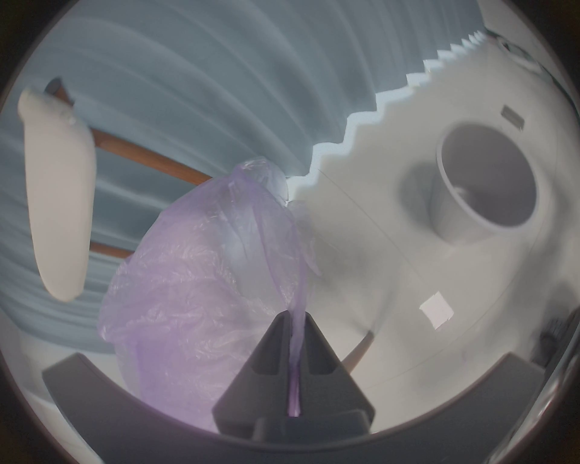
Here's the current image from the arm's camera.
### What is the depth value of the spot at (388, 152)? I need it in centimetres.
About 48.7 cm

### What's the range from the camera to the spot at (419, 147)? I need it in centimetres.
About 41.7 cm

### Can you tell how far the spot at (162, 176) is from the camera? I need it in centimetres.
About 37.1 cm

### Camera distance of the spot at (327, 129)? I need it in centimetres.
About 48.4 cm

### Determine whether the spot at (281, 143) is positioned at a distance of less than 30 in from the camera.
Yep

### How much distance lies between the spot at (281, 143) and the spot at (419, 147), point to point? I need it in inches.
About 19.4 in

